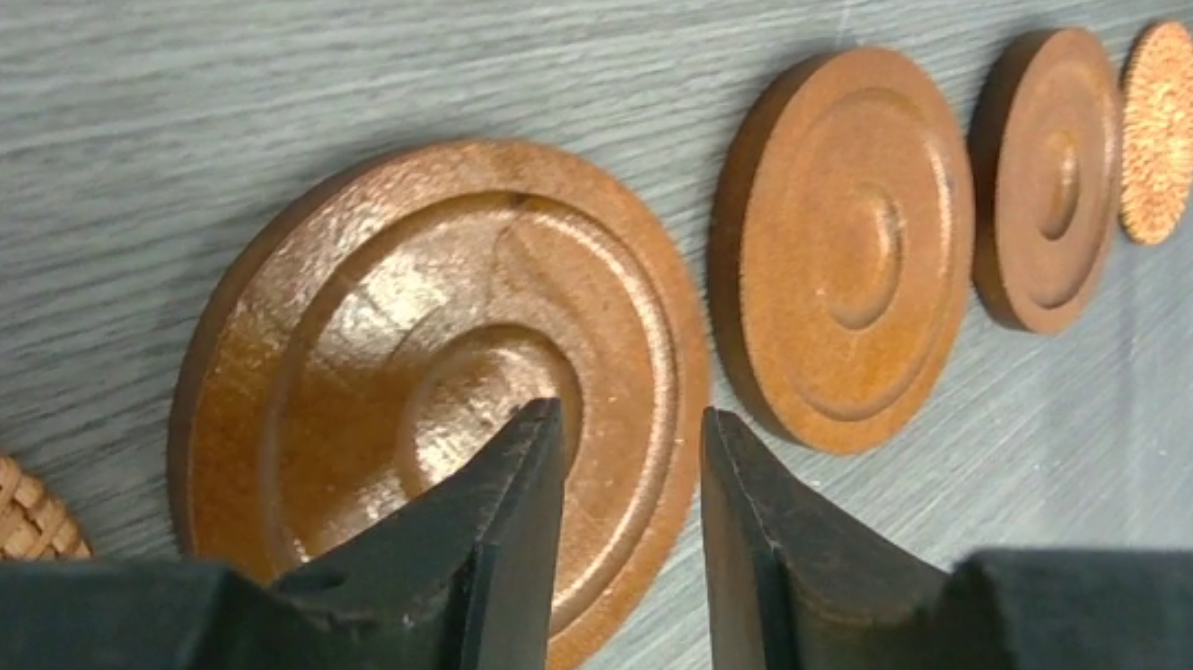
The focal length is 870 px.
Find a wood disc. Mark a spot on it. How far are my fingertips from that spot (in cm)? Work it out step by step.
Where the fingertips would meet: pixel (626, 418), depth ~ 14.9 cm
Wood disc: pixel (1046, 128), depth ~ 29.9 cm
Ahead = object depth - fingertip depth = 29.9 - 14.9 = 15.0 cm
Right of the fingertips ~ 14.5 cm
Down from the fingertips ~ -8.4 cm
Distance = sqrt(ahead**2 + right**2 + down**2) = sqrt(15.0**2 + 14.5**2 + (-8.4)**2) = 22.5 cm
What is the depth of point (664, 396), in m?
0.187
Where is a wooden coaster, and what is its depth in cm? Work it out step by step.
Location: (842, 216)
Edges: (841, 53), (841, 451)
Apparent size = 451 - 53 = 398 px
True size ~ 10.4 cm
Distance = focal length * true size / apparent size = 870 * 10.4 / 398 = 22.7 cm
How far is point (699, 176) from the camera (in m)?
0.200
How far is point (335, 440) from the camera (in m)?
0.140
